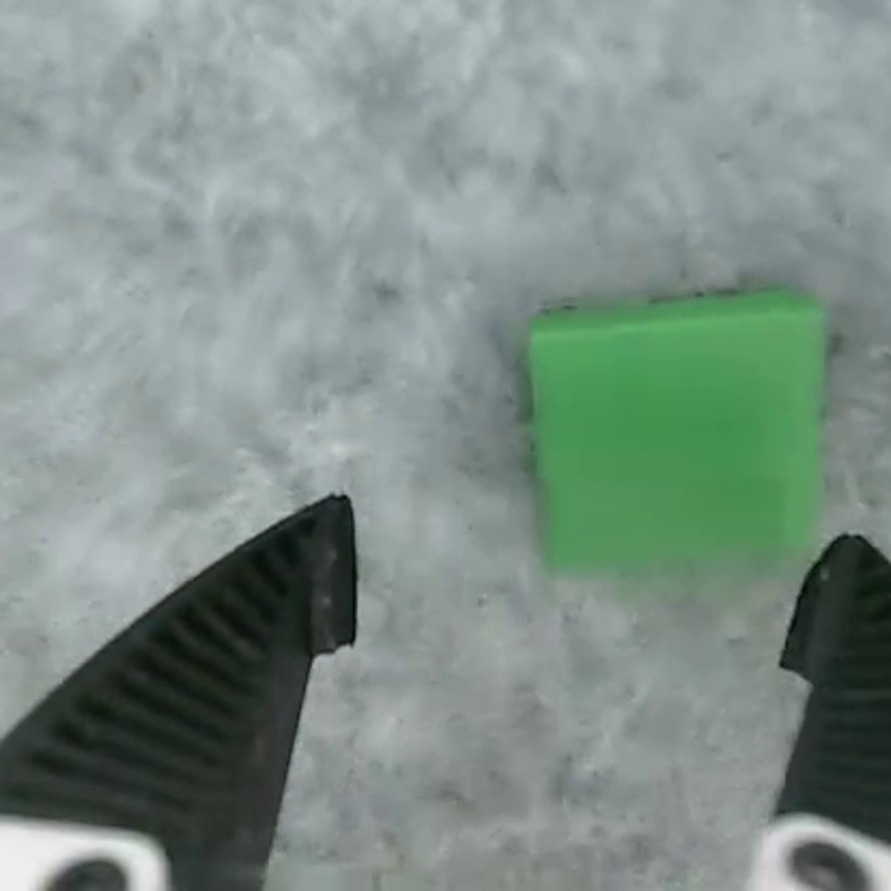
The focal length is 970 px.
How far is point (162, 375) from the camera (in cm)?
13.3
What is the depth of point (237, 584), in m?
0.107
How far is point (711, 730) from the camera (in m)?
0.160
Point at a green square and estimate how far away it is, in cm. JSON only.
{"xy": [676, 407], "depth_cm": 12.4}
